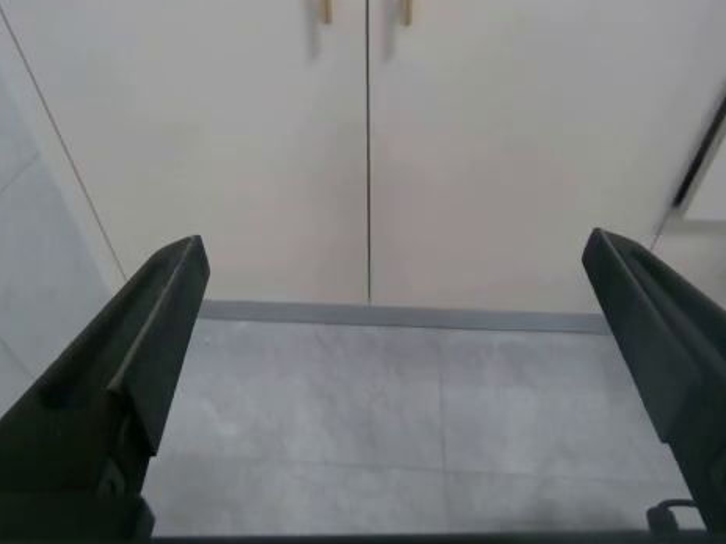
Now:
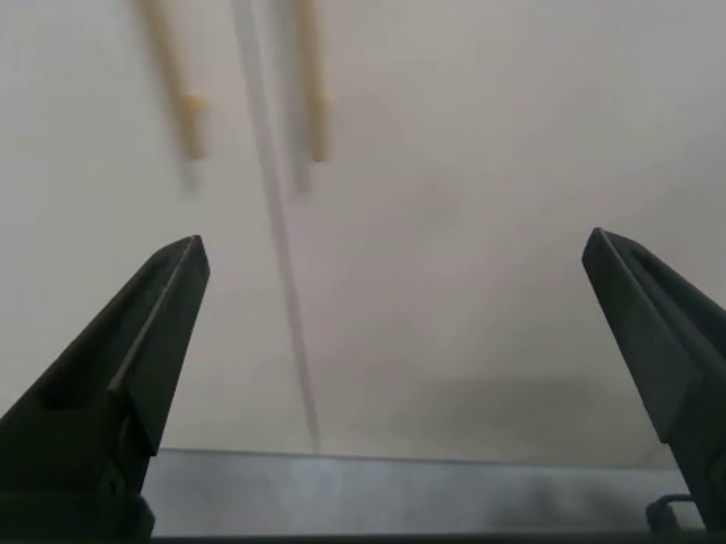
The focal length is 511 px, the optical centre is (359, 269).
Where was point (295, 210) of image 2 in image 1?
[383, 65]
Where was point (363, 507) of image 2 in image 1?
[399, 357]
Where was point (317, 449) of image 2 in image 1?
[370, 300]
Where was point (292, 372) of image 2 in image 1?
[361, 212]
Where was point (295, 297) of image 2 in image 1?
[373, 139]
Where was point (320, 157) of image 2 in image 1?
[408, 22]
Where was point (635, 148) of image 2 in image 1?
[601, 17]
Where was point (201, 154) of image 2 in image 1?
[330, 19]
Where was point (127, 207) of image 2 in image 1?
[273, 62]
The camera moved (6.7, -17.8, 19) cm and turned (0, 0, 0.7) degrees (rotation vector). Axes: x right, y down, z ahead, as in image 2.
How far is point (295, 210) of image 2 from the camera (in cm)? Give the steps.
In image 1: (383, 65)
Lens distortion: small
With the camera's turn undone = (383, 65) rotated by (0, 0, -0.7) degrees = (381, 65)
Shift in y = 65 - 210 = -145 px
Pixels from centre = 65 - 269 = -204 px
Depth = (focal length * move down - pixels from centre * move ahead) / shift = (511 * (-17.8) - (-204) * 19) / (-145) = (-9095.8 - (-3876)) / (-145) = -5219.8 / (-145) = 36.0 cm
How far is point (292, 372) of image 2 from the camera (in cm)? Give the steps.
In image 1: (361, 212)
Lens distortion: small
With the camera's turn undone = (361, 212) rotated by (0, 0, -0.7) degrees = (360, 212)
Shift in y = 212 - 372 = -160 px
Pixels from centre = 212 - 269 = -57 px
Depth = (focal length * move down - pixels from centre * move ahead) / shift = (511 * (-17.8) - (-57) * 19) / (-160) = (-9095.8 - (-1083)) / (-160) = -8012.8 / (-160) = 50.1 cm
